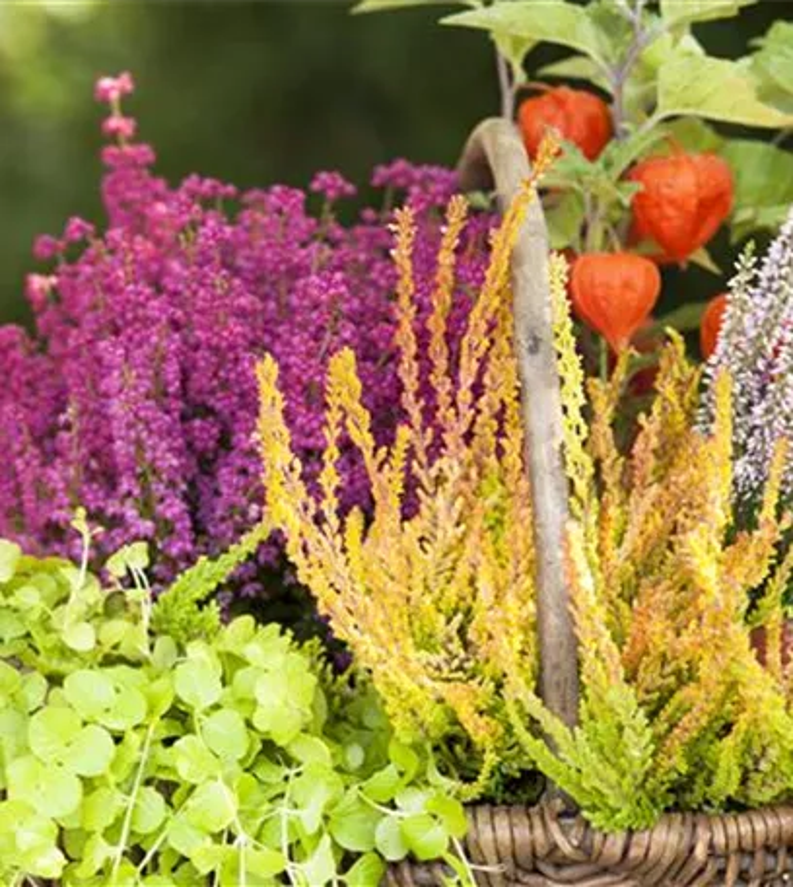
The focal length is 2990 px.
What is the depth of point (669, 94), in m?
1.195
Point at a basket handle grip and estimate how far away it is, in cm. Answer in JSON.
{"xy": [539, 399], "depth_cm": 97.6}
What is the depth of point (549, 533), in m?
0.957
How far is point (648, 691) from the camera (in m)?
0.972
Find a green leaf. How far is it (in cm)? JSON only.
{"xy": [43, 786], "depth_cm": 94.8}
